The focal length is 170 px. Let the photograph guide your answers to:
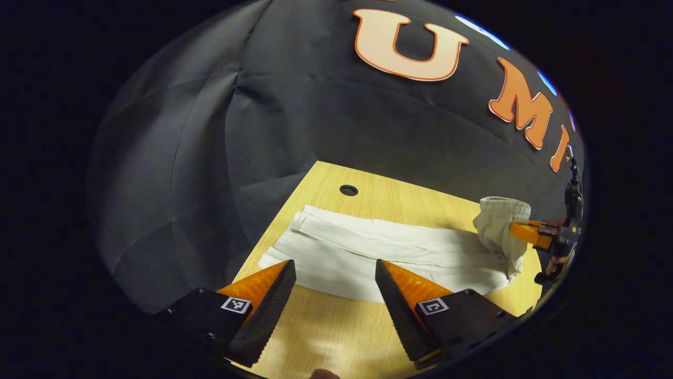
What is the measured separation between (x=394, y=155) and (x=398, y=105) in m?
0.138

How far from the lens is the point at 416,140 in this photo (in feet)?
1.093

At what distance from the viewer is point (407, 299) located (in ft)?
0.241

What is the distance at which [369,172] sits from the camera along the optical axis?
440 millimetres

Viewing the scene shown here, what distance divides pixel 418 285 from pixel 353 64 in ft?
1.266

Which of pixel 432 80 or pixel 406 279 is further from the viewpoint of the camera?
pixel 432 80

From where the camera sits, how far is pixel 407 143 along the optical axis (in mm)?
347

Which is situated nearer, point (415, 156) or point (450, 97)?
point (450, 97)

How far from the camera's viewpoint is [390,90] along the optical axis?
26.5 centimetres

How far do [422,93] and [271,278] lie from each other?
394 millimetres

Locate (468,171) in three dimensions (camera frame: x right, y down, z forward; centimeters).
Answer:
(35.2, -6.0, 34.1)

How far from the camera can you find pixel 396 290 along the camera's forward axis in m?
0.085

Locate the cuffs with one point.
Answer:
[302, 223]

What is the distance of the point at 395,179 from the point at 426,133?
6.48 inches

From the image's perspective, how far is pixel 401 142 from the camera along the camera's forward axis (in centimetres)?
35.0

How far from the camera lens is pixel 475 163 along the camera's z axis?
31.6 cm

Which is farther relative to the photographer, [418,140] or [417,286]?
[418,140]

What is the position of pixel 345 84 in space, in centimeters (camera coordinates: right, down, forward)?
(2.0, -24.8, 27.8)
